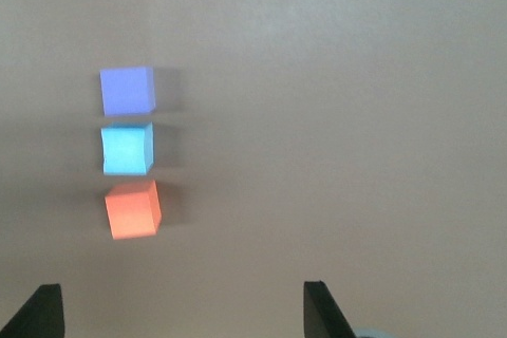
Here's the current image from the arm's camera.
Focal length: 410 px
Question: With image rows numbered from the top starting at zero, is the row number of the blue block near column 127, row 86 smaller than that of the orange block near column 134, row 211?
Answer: Yes

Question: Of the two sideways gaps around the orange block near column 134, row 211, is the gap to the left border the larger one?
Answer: No

